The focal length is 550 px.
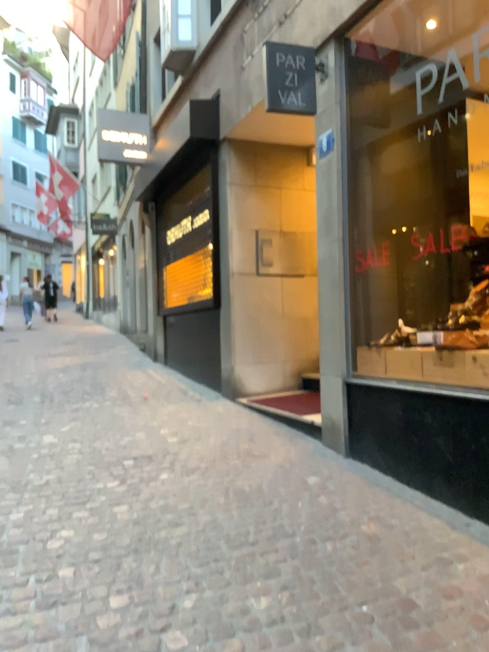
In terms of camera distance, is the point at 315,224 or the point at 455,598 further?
the point at 315,224

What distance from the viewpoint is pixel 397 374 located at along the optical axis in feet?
11.6

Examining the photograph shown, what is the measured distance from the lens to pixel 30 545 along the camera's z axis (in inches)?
105

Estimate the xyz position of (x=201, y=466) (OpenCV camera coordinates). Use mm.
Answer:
(-291, 1013, 3773)

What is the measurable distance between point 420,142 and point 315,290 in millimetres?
1427

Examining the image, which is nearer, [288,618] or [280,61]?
[288,618]

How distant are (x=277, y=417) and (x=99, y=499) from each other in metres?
2.09

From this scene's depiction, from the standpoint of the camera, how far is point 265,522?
2.89 metres

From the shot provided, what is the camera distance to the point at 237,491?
3.32 metres

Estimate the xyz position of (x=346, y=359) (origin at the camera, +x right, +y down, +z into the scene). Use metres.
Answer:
(0.76, 0.30, 4.05)

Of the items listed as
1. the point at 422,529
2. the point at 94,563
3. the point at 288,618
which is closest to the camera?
the point at 288,618

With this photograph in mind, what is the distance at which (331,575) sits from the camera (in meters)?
2.35

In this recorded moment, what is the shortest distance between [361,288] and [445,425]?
1.31m

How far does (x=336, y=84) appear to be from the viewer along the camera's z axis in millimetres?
4055

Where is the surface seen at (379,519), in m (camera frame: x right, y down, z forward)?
(0.72, 1.06, 2.89)

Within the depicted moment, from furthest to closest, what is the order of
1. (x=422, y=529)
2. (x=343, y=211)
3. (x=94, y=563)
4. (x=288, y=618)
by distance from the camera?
(x=343, y=211)
(x=422, y=529)
(x=94, y=563)
(x=288, y=618)

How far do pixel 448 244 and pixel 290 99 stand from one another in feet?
5.55

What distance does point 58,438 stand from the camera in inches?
171

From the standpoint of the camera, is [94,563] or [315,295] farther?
[315,295]

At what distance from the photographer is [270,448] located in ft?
13.6

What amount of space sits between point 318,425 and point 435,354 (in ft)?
4.53

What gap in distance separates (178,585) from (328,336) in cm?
232

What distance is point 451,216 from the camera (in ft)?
14.6
